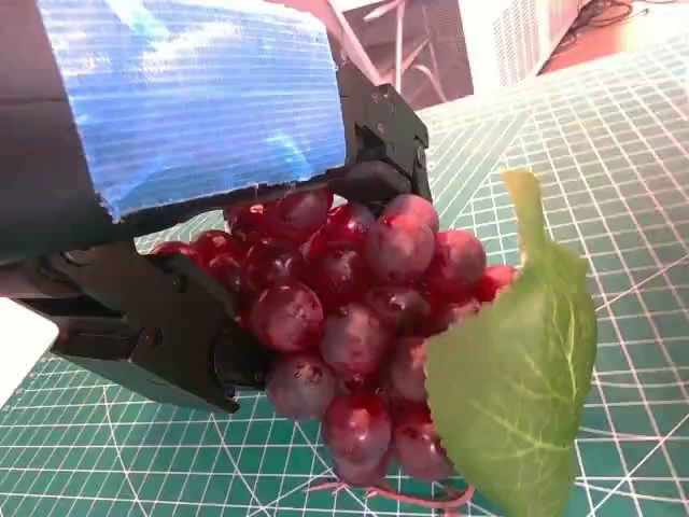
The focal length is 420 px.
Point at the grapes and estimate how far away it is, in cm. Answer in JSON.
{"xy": [355, 324], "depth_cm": 10.9}
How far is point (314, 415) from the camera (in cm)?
11.1
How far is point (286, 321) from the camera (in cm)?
10.7
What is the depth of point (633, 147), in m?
0.200
